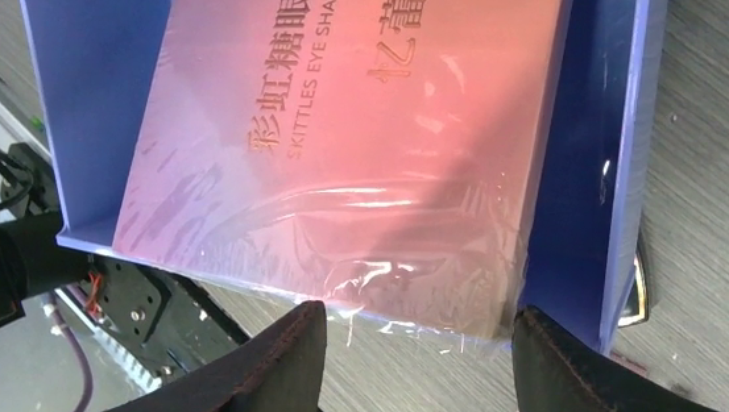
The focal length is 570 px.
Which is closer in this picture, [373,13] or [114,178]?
[373,13]

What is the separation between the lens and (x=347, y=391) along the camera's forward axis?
399mm

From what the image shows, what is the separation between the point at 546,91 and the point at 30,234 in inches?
17.15

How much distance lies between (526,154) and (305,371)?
79 millimetres

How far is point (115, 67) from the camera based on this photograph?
0.270 metres

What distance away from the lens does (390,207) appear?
0.165 meters

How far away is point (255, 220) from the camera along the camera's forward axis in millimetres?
187

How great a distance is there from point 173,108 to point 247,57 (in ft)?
0.114

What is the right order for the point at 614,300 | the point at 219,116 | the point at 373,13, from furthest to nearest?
the point at 219,116 → the point at 373,13 → the point at 614,300

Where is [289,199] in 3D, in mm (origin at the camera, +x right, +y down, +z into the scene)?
(-23, -2, 183)

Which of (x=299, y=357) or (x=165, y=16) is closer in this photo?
(x=299, y=357)

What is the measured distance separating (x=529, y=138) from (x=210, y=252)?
109 mm

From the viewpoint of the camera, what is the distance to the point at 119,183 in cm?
27.2

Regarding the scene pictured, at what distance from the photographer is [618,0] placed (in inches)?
6.06

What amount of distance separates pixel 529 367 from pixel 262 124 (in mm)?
119

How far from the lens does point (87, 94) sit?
0.853 ft

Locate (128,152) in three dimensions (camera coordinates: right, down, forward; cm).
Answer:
(-10.7, -2.4, 27.6)

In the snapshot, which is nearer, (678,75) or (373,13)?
(373,13)

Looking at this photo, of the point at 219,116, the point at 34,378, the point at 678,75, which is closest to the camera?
the point at 219,116

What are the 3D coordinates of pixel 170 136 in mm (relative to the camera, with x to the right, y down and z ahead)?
(-68, -24, 213)

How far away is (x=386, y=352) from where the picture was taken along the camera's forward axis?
373mm

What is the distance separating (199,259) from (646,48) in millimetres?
148

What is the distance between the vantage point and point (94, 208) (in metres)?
0.262
